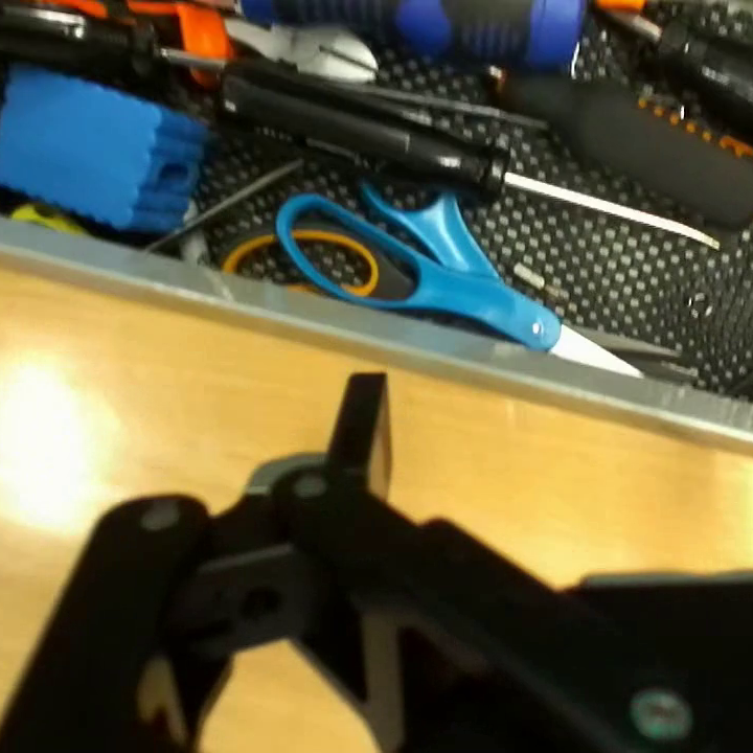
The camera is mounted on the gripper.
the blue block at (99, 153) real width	0.045 meters.
